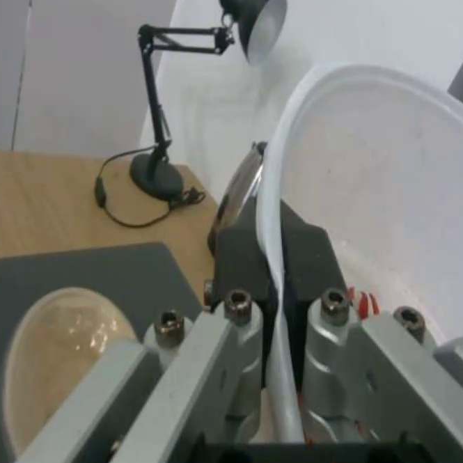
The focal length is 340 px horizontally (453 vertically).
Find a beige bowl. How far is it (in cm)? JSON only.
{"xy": [69, 325], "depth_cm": 44.2}
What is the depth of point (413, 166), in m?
0.207
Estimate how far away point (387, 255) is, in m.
0.224
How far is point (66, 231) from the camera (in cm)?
63.0
